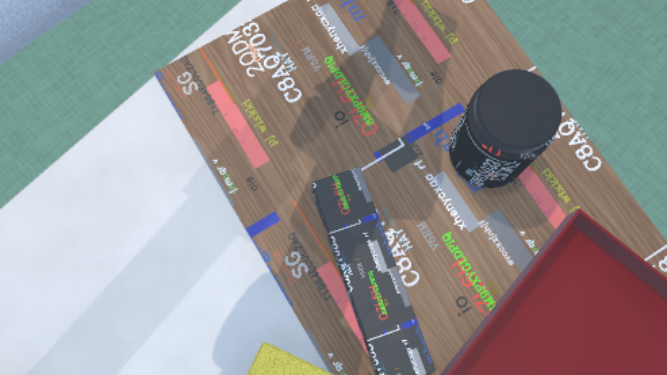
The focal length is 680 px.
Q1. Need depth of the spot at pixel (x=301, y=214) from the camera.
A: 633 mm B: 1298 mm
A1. A

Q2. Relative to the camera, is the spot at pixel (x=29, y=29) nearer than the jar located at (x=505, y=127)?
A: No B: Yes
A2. B

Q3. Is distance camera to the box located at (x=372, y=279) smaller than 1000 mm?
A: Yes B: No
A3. A

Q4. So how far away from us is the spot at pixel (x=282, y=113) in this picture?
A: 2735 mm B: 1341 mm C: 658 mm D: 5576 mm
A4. C

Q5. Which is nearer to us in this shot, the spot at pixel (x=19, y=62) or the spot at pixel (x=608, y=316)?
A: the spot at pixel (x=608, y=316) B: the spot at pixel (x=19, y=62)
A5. A

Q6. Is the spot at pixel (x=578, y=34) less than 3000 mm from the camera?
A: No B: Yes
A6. B

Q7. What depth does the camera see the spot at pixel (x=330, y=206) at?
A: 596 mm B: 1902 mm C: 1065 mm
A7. A

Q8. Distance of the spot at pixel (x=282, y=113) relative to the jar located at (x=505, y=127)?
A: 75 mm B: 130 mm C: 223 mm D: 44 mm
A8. C

